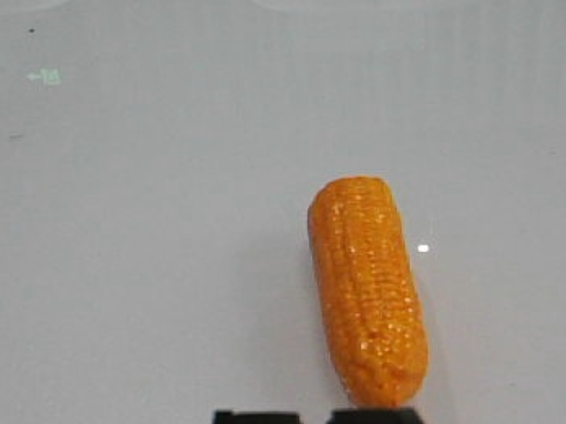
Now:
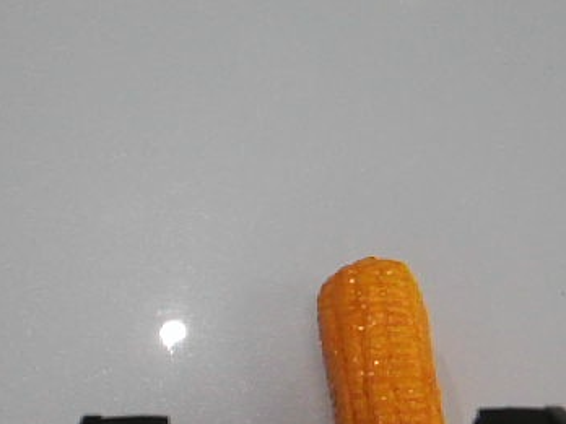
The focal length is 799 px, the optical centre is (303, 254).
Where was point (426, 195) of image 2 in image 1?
[406, 175]
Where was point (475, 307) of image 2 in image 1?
[447, 239]
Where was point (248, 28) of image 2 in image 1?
[261, 88]
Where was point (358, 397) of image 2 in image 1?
[337, 250]
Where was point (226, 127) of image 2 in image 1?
[239, 142]
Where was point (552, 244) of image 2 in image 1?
[513, 200]
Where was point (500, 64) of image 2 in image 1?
[470, 101]
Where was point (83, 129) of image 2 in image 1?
[119, 146]
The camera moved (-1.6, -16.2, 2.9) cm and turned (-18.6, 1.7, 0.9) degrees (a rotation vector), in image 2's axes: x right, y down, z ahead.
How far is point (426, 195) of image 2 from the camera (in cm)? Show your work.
Match in image 1: (406, 175)
Lens distortion: small
With the camera's turn undone = (406, 175) rotated by (18.6, -1.7, -0.9) degrees = (387, -107)
Disparity in y = -107 - 195 = -302 px
Pixels from centre = -107 - 254 = -361 px
Depth = (focal length * move down - pixels from centre * move ahead) / disparity = (799 * (-16.2) - (-361) * 2.9) / (-302) = (-12943.8 - (-1046.9)) / (-302) = -11896.9 / (-302) = 39.4 cm
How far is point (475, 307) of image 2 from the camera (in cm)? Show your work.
Match in image 1: (447, 239)
Lens distortion: small
With the camera's turn undone = (447, 239) rotated by (18.6, -1.7, -0.9) degrees = (428, -33)
Disparity in y = -33 - 307 = -340 px
Pixels from centre = -33 - 254 = -287 px
Depth = (focal length * move down - pixels from centre * move ahead) / disparity = (799 * (-16.2) - (-287) * 2.9) / (-340) = (-12943.8 - (-832.3)) / (-340) = -12111.5 / (-340) = 35.6 cm
